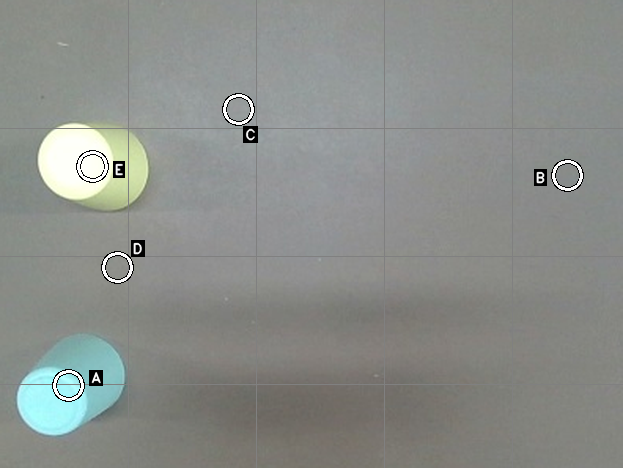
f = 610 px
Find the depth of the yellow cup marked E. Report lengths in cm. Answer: 45.4 centimeters.
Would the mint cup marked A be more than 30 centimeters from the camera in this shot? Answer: yes
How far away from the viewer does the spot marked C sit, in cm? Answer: I'd say 53.9 centimeters.
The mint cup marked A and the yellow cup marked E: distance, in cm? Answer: Straight line: 17.1 centimeters.
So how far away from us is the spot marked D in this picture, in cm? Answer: It's about 54.1 centimeters away.
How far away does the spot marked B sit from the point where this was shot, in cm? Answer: About 55.5 centimeters.
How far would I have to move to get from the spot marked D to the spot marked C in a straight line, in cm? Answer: Roughly 17.7 centimeters in a straight line.
